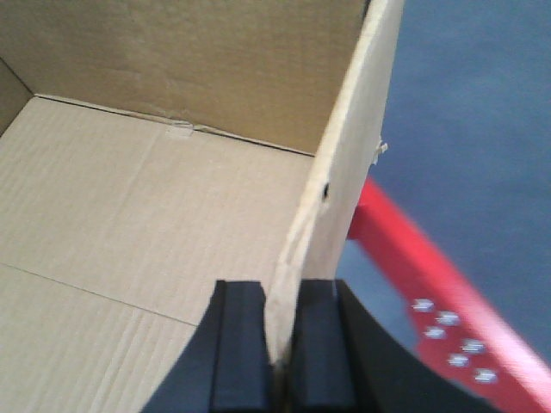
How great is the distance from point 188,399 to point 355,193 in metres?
0.164

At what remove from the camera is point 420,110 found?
0.630 metres

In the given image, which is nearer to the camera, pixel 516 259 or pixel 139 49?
pixel 139 49

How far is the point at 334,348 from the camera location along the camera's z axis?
8.2cm

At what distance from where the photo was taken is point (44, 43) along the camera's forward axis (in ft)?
1.057

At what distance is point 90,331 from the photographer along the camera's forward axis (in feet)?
0.952

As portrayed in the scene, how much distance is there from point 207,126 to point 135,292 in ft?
0.485

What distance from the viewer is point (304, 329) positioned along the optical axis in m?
0.087

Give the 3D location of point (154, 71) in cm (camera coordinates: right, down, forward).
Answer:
(-8.9, -9.0, 31.9)

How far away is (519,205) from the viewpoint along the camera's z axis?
1.788 ft

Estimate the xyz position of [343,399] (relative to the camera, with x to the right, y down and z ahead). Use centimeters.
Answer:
(1.1, 3.3, 6.9)

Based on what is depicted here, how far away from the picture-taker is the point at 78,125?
1.234ft

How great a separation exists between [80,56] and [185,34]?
10.2cm

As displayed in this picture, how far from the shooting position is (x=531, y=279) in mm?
496

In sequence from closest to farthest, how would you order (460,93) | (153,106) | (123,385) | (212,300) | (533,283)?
(212,300)
(123,385)
(153,106)
(533,283)
(460,93)

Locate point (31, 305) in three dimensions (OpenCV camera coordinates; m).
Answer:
(-0.172, 0.081, 0.304)

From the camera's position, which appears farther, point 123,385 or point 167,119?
point 167,119

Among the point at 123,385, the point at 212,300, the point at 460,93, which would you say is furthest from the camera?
the point at 460,93

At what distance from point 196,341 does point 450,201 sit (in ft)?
1.739

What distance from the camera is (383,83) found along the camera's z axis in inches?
8.47

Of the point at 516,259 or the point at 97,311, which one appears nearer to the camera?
the point at 97,311

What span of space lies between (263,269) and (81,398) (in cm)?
13.9

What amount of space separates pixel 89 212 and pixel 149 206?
4.7 cm
